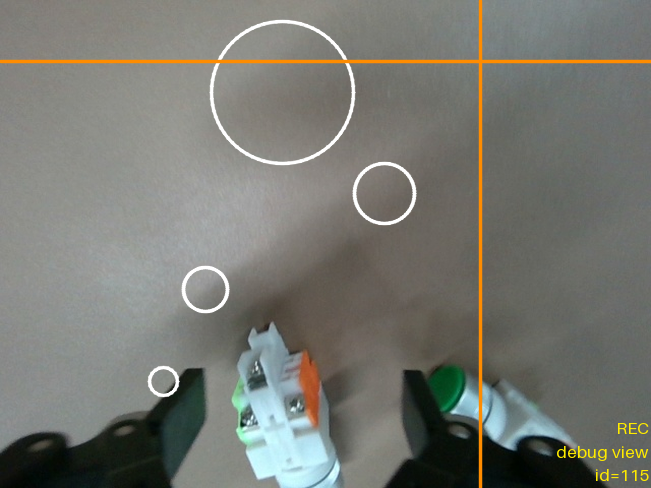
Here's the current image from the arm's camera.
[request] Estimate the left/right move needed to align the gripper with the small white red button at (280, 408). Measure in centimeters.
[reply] 0.8 left
